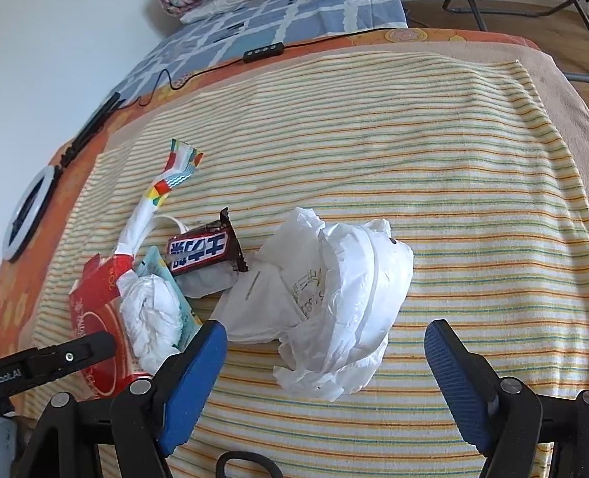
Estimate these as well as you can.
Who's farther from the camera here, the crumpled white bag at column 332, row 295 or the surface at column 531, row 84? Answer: the surface at column 531, row 84
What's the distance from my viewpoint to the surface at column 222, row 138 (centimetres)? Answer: 29.5 cm
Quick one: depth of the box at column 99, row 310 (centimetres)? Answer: 19.7 cm
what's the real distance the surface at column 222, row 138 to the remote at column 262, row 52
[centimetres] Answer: 22.2 cm
